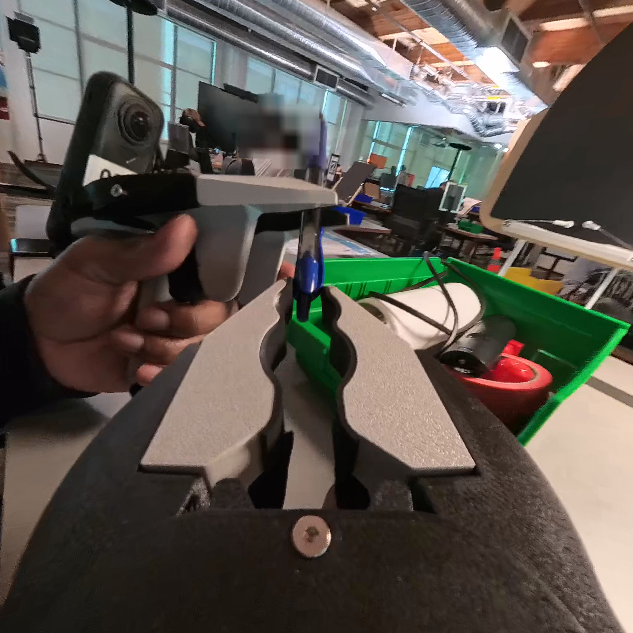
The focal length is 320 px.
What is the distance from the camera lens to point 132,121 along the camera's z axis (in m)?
0.20

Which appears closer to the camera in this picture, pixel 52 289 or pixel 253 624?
pixel 253 624

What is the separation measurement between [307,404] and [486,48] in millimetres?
4749

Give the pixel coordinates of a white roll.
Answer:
[426,313]

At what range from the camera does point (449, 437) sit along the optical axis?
7.2 centimetres

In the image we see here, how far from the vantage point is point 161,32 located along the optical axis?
483.3 centimetres

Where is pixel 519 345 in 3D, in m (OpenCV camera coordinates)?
(0.249, 0.036, 0.401)

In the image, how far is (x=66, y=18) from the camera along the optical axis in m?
4.23

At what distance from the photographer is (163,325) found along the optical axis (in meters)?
0.17

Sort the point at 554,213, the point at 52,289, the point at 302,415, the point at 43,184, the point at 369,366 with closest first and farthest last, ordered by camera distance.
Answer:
the point at 369,366, the point at 52,289, the point at 302,415, the point at 43,184, the point at 554,213

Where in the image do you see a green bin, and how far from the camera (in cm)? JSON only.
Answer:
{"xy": [530, 305], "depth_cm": 40.3}

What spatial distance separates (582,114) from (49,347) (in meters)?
0.80

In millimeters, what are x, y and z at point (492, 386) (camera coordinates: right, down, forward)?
(147, 58, 272)

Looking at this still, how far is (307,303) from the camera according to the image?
0.14m

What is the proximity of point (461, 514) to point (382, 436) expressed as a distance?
0.02 meters

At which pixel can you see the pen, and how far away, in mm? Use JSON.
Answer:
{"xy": [308, 271], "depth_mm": 139}

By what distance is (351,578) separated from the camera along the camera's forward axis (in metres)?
0.05

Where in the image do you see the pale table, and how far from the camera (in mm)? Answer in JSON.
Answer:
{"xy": [613, 512], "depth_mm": 243}

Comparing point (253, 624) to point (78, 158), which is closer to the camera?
point (253, 624)

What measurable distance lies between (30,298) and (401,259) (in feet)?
1.13

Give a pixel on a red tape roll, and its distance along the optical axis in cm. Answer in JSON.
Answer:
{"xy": [510, 383], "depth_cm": 27.4}

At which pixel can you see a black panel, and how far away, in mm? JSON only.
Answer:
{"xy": [613, 139], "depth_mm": 515}

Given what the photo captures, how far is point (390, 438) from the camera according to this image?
7.1 cm
